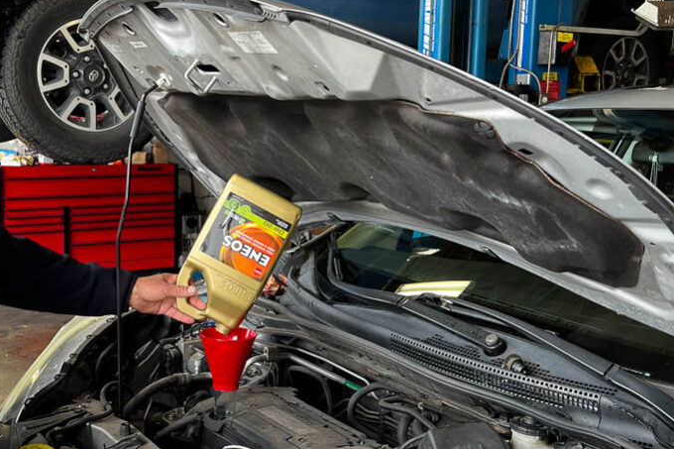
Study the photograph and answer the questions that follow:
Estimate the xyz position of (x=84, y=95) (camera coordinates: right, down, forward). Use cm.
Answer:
(-124, -63, 367)

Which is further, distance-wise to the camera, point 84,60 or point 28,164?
point 28,164

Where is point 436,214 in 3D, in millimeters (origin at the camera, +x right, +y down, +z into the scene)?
(218, -22, 1667)

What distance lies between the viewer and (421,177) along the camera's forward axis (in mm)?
1550

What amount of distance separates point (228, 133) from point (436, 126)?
67 centimetres

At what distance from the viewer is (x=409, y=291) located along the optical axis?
7.11 ft

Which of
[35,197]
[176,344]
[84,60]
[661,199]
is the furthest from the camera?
[35,197]

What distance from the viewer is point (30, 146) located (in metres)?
3.60

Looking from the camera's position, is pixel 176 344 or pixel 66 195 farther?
pixel 66 195

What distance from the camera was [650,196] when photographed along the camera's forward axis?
1164 mm

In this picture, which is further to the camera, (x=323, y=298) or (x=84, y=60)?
(x=84, y=60)

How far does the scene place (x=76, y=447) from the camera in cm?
176

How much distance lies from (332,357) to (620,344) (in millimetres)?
703

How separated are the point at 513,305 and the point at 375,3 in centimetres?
244

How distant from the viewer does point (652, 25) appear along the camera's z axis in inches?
151

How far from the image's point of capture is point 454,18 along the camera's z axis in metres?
4.41

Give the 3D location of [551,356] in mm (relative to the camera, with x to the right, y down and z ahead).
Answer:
(478, 294, 1711)

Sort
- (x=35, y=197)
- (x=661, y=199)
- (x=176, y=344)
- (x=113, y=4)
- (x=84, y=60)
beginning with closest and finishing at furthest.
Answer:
1. (x=661, y=199)
2. (x=113, y=4)
3. (x=176, y=344)
4. (x=84, y=60)
5. (x=35, y=197)

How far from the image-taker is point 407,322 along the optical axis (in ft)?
6.52

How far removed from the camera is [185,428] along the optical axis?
1837mm

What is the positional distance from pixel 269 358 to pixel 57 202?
415 centimetres

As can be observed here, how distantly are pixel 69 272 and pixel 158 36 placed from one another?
2.01 feet

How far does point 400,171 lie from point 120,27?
2.17 ft
